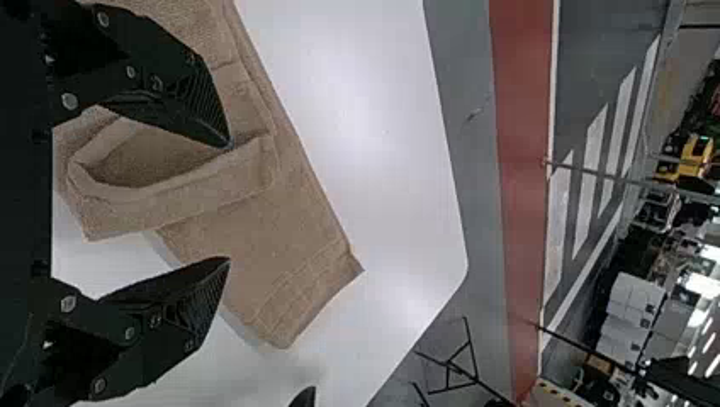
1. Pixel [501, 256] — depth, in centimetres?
I'd estimate 329.0 centimetres.
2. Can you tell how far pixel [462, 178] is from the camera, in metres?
Looks like 2.461 metres.
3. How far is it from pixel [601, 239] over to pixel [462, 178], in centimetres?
About 512.5 centimetres apart.
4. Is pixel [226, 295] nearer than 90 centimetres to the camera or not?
yes
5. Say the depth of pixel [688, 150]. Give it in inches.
Around 279.1 inches.
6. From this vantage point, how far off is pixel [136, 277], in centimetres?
Looks like 32.9 centimetres.
